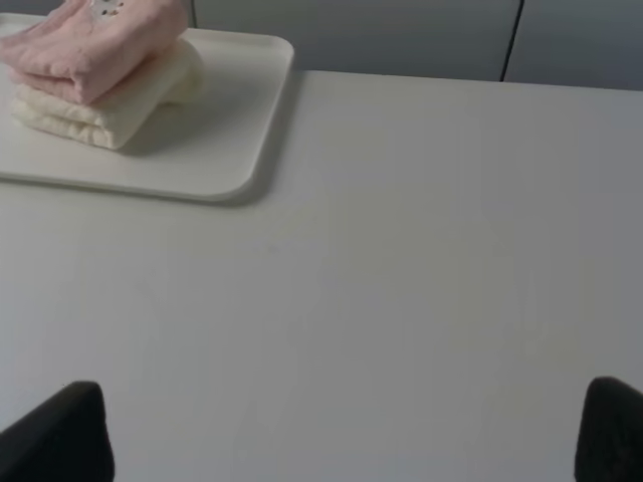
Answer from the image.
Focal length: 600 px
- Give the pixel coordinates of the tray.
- x=232, y=132
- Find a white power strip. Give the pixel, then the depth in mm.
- I can't find the white power strip in this picture.
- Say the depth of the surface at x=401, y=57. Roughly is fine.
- 733 millimetres
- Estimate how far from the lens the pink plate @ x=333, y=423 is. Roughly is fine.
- I don't see any pink plate in this image.
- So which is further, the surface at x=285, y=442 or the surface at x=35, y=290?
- the surface at x=35, y=290
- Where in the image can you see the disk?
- The camera can't see the disk from here.
